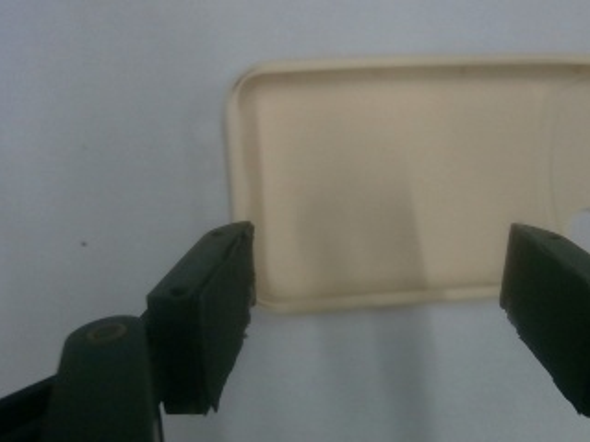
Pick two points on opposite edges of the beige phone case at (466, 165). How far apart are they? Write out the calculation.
Actual size ≈ 8.8 cm
Edges: (462, 59), (471, 298)
Size in the image = √((471 - 462)² + (298 - 59)²) = 239 px
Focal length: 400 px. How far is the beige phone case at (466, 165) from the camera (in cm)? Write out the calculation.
Distance = focal length × actual size / size in the image = 400 × 8.8 / 239 = 14.7 cm
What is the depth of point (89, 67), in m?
0.13
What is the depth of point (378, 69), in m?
0.14
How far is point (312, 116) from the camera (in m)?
0.14
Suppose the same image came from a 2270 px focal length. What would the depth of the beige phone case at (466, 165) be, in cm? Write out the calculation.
Distance = focal length × actual size / size in the image = 2270 × 8.8 / 239 = 83.6 cm
